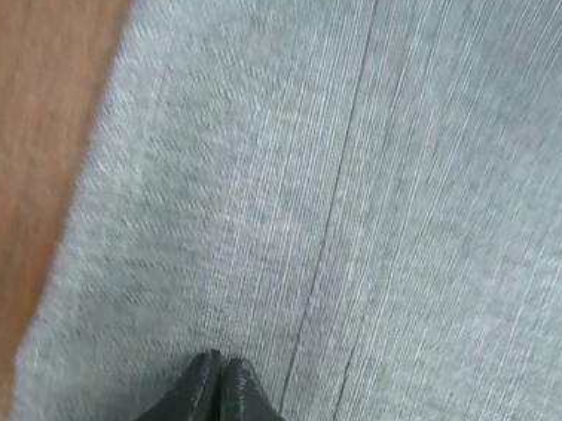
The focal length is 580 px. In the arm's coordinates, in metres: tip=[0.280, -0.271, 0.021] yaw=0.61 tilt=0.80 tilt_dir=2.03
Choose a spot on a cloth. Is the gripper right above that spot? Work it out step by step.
Cloth: at (400, 149)
Spot straight below the gripper: (223, 367)
Error right in the image ≈ 0.047 m
Error up in the image ≈ 0.057 m
Image right, in the arm's axes = (cos(yaw), sin(yaw)) = (cos(0.61), sin(0.61)) = (0.820, 0.573)
Image up, in the arm's axes = (-sin(yaw), cos(yaw)) = (-0.573, 0.820)
Move = error right × image right + error up × image up = 0.047 × (0.820, 0.573) + 0.057 × (-0.573, 0.820) = (0.006, 0.074) m
Target = tip + move = (0.280, -0.271) + (0.006, 0.074) = (0.286, -0.197) m
Distance to move = √(0.006² + 0.074²) = 0.074 m
Lined up (within 0.02 m)? 0.074 ≥ 0.02, so no
